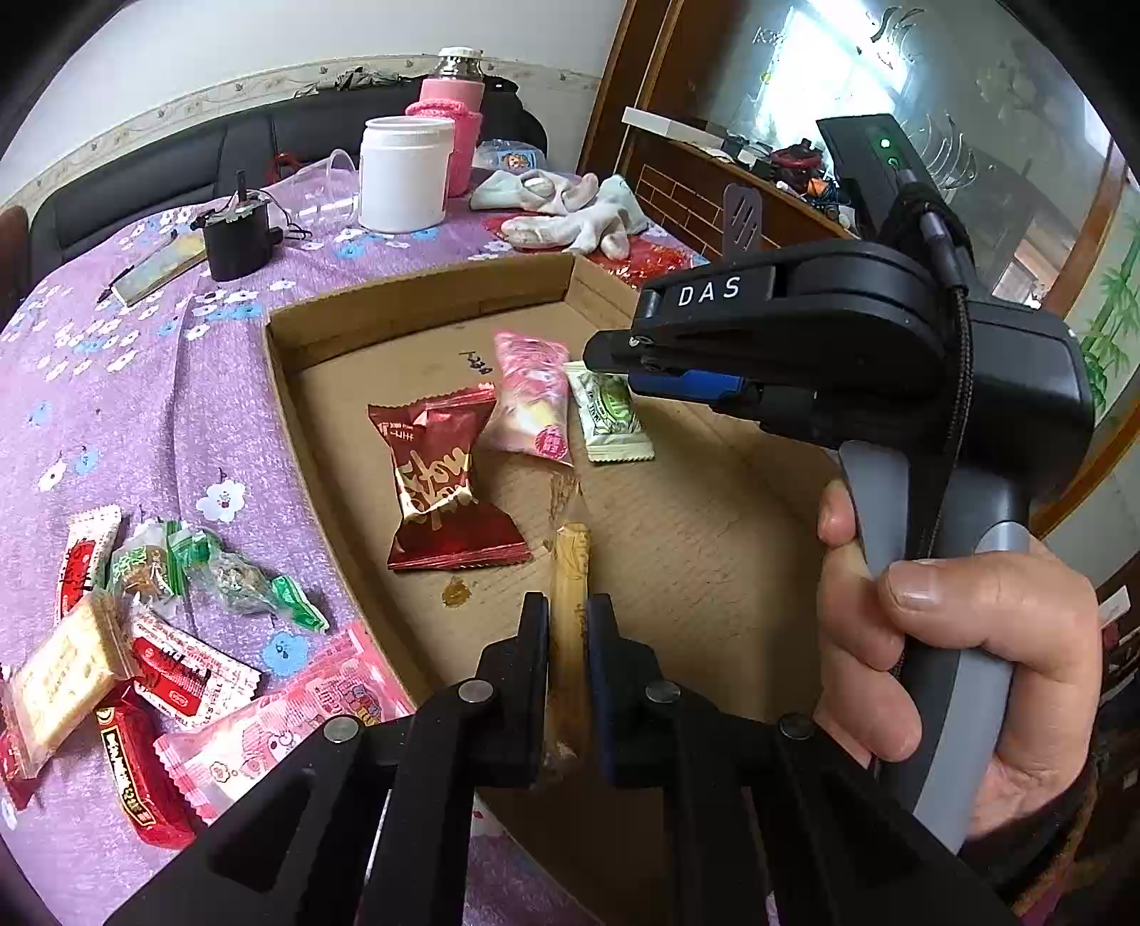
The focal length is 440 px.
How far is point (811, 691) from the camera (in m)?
0.16
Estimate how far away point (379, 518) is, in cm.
16.5
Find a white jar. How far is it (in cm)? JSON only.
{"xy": [404, 176], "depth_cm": 28.2}
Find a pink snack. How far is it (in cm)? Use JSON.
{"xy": [532, 407], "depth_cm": 19.2}
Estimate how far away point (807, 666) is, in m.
0.17
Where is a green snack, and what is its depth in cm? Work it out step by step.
Position in the image: (610, 414)
Edges: (580, 419), (633, 406)
Size in pixels = sqrt((633 - 580)^2 + (419 - 406)^2) = 55 px
Physical size: about 2.6 cm
Depth = focal length * physical size / size in pixels = 440 * 2.6 / 55 = 20.8 cm
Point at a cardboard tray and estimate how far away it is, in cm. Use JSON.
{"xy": [429, 300], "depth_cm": 22.8}
